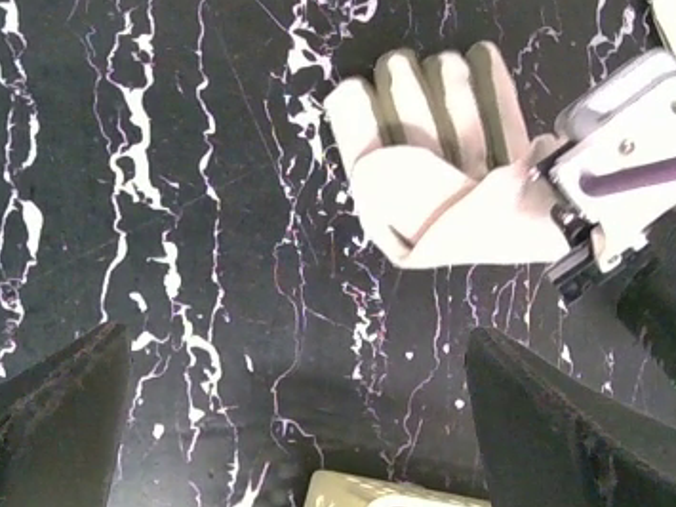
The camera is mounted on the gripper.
> The surface at 277,252 is how far from the camera? Use centimeters. Return JSON.
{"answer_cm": 41.4}
> The surface at 435,65 is how far from the camera? Use centimeters. Return JSON.
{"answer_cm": 42.7}
> The surface at 656,292 is how far from the camera? Use centimeters. Return JSON.
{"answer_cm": 30.0}
> The surface at 661,214 is how far from the camera? Use centimeters. Return JSON.
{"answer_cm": 28.9}
